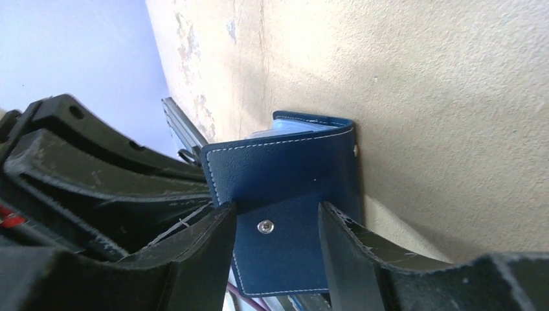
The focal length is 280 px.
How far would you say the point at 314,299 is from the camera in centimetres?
26.4

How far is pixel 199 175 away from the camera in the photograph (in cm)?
16.5

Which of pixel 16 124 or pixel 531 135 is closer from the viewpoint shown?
pixel 531 135

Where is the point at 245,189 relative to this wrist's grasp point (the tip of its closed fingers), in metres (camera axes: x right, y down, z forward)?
(-0.017, -0.010, 0.004)

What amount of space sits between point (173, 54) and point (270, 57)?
29.8cm

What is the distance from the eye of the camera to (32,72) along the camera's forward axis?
1.515 ft

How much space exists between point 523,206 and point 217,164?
127mm

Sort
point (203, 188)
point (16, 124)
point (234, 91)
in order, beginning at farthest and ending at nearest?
point (234, 91) > point (203, 188) > point (16, 124)

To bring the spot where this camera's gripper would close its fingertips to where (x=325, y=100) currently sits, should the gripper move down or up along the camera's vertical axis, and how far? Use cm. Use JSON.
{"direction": "up", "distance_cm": 5.9}

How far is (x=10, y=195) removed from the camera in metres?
0.10

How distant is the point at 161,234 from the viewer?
0.16 meters

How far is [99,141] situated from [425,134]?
14.9 cm

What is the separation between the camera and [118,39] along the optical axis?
0.50 metres

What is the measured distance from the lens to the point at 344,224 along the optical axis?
0.340ft

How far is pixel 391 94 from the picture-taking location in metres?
0.12

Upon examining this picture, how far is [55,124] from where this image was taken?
0.407ft

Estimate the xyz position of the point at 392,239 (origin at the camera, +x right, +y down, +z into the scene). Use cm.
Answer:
(6.0, 4.2, 14.9)

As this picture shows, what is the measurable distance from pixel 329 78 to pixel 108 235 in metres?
0.14

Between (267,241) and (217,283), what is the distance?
0.210 feet

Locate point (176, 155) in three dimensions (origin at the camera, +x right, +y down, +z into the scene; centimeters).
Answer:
(-25.3, -1.0, 68.8)

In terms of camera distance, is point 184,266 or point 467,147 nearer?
point 184,266

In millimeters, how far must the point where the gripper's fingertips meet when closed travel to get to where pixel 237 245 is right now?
40

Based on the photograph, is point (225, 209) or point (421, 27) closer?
point (421, 27)

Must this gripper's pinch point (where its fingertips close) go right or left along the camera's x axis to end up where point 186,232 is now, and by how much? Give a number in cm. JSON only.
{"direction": "left", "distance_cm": 2.9}

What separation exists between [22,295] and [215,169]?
12.0 cm

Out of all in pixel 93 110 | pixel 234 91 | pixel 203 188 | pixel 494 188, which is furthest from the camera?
pixel 93 110

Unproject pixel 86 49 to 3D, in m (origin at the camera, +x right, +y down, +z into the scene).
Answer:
(-0.337, -0.191, 0.484)
